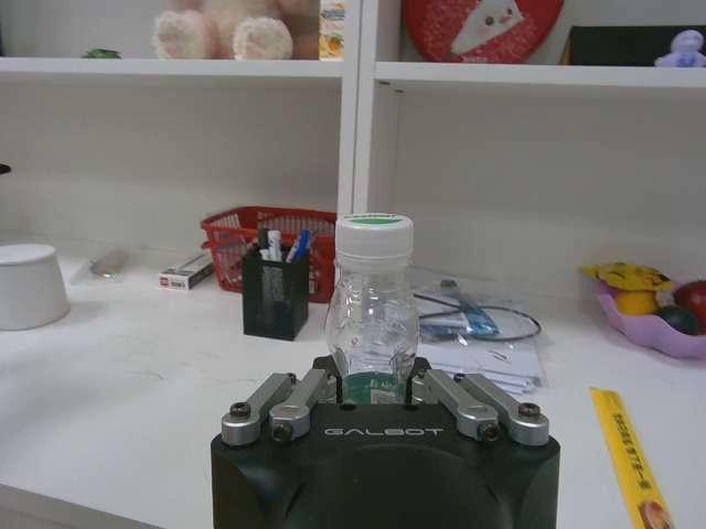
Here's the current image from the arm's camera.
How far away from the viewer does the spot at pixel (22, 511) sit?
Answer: 13.4 inches
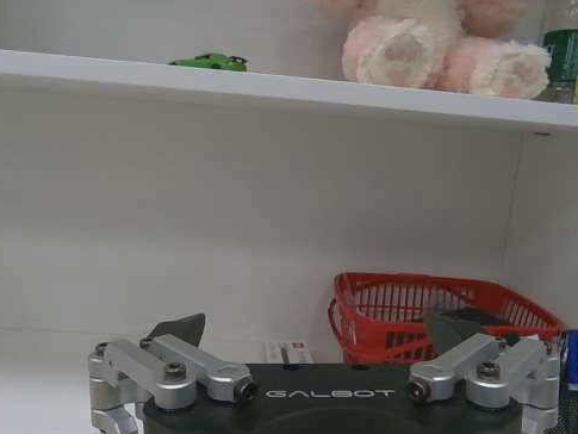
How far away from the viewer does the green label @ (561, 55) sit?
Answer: 19.3 inches
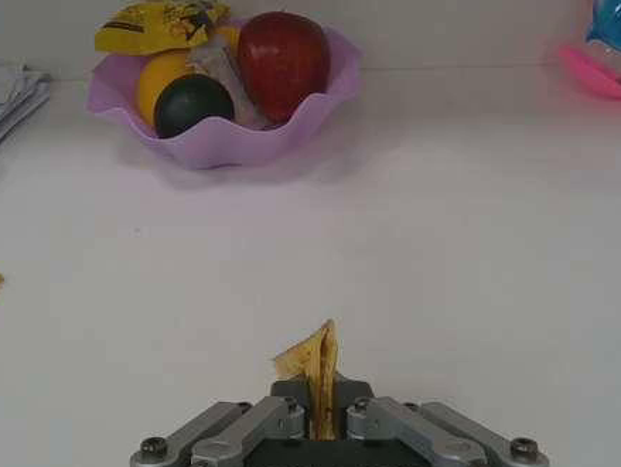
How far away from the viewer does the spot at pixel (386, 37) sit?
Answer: 21.5 inches
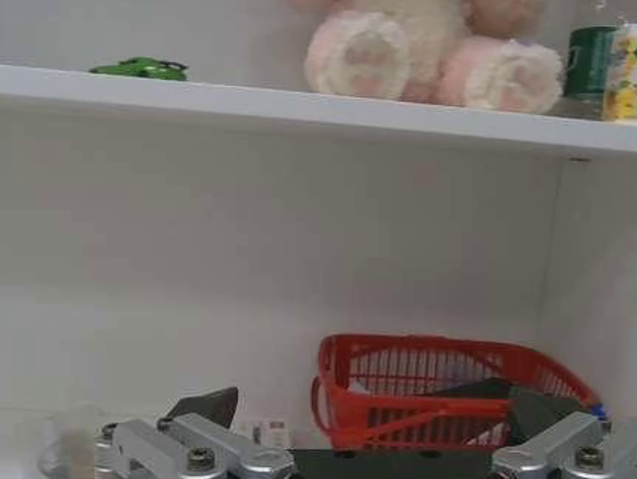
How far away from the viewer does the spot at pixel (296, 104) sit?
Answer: 15.3 inches
